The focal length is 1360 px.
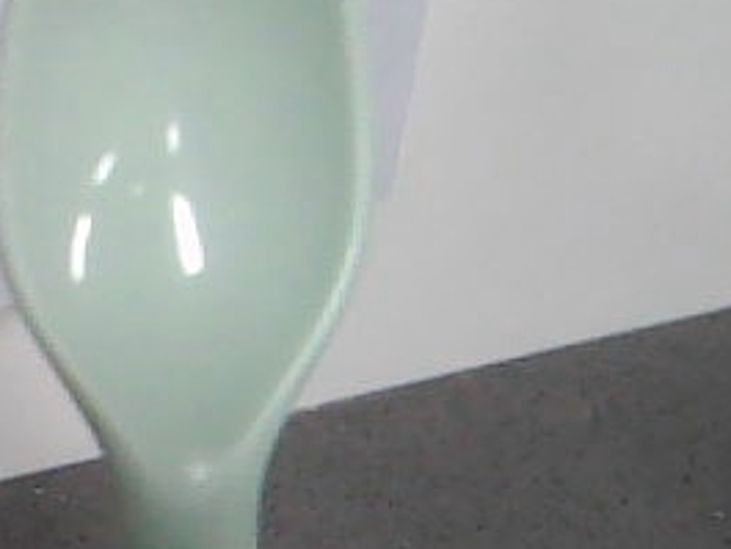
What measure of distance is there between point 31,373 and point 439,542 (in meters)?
0.178

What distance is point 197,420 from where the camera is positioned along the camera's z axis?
0.357 feet

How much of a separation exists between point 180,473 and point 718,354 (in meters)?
0.584

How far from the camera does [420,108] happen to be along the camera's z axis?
1.777ft

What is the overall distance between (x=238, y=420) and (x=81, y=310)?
1.6 cm

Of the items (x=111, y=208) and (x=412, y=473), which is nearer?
(x=111, y=208)

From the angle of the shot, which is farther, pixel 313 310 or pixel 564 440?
pixel 564 440

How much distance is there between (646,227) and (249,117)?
21.19 inches

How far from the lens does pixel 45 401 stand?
55.4cm

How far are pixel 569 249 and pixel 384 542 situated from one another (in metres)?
0.160

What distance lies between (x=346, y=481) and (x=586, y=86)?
189mm

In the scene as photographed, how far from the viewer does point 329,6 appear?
0.112 metres

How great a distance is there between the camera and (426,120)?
54.6cm

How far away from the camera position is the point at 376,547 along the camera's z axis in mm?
551

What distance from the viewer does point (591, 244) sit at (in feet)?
2.056

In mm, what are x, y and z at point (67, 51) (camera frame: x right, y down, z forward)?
(-24, -18, 111)

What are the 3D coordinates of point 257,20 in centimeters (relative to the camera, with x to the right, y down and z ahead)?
(-0.9, -2.1, 11.3)

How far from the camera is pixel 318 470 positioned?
1.909 feet

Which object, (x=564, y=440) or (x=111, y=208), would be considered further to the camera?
(x=564, y=440)

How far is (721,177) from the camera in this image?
0.634 meters

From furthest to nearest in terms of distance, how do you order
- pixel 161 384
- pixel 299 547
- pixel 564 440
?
pixel 564 440 → pixel 299 547 → pixel 161 384

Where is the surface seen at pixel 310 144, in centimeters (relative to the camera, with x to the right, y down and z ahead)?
(-0.4, -1.1, 11.4)

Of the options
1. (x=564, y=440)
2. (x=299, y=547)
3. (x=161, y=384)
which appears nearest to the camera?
(x=161, y=384)
